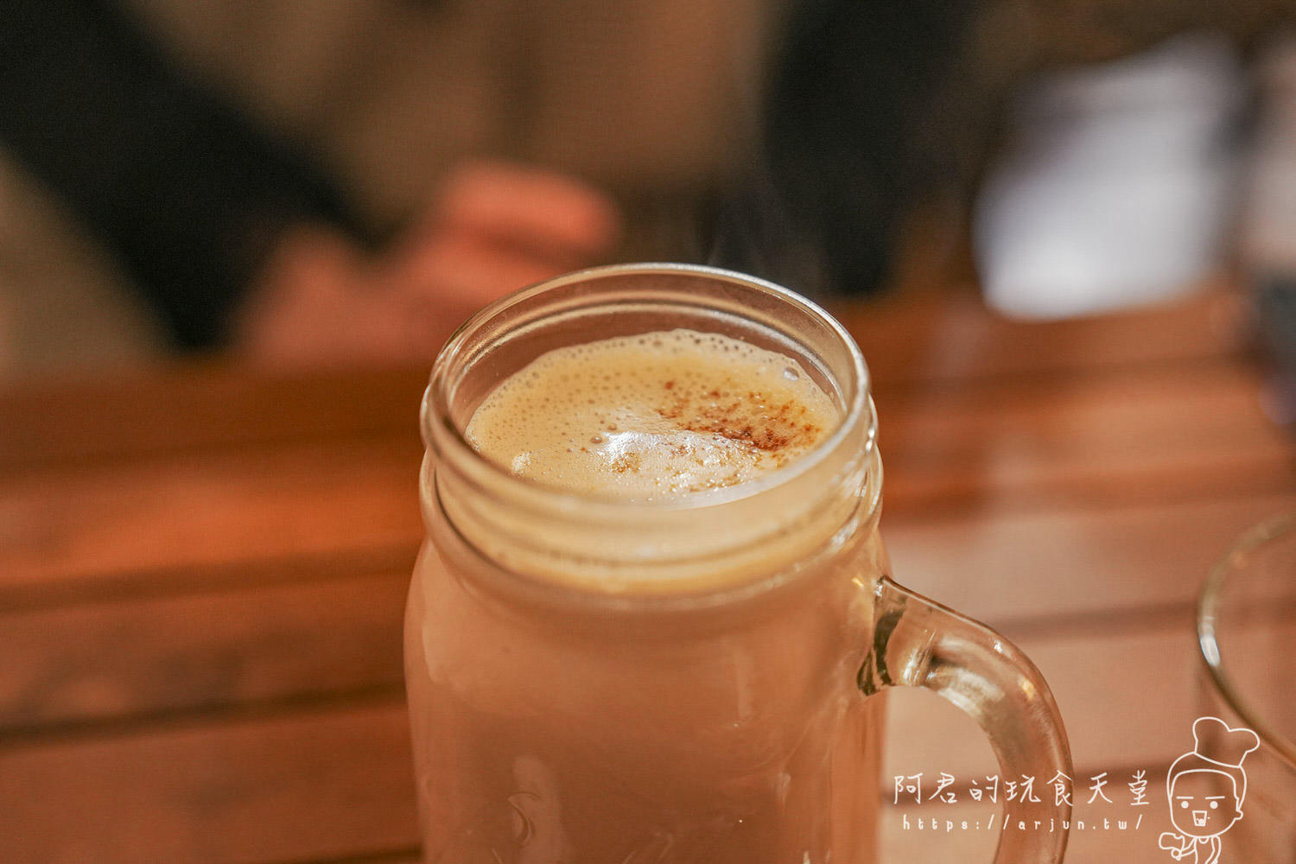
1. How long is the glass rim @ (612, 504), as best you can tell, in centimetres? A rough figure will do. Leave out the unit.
7
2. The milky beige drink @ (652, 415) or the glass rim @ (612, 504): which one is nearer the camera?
glass rim
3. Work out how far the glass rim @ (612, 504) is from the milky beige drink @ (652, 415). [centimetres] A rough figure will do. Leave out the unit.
5
